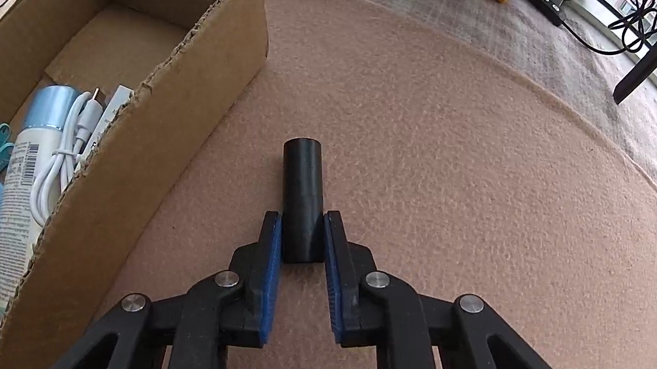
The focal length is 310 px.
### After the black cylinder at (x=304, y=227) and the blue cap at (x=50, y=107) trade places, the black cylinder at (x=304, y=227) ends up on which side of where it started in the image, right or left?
left

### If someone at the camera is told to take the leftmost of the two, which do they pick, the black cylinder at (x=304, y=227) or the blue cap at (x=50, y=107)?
the blue cap

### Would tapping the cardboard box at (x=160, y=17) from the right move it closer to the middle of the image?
no

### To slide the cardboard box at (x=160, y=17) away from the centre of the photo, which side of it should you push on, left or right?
right

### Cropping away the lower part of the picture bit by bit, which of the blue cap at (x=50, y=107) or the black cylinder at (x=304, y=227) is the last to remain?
the blue cap

